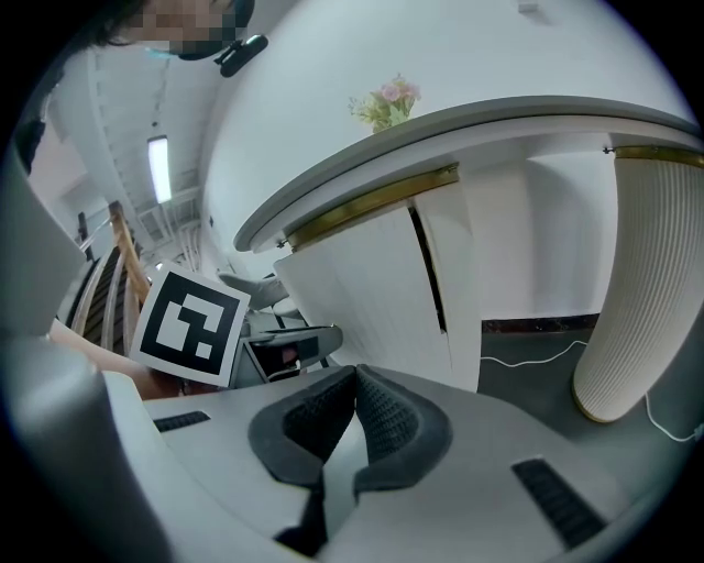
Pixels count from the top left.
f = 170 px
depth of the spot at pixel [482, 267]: 577 millimetres.
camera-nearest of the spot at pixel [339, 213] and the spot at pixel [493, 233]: The spot at pixel [339, 213].
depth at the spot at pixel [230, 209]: 1668 millimetres.
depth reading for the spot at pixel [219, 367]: 89 millimetres.
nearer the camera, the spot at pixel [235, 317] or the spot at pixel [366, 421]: The spot at pixel [366, 421].
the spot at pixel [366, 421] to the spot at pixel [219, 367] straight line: 103 millimetres.
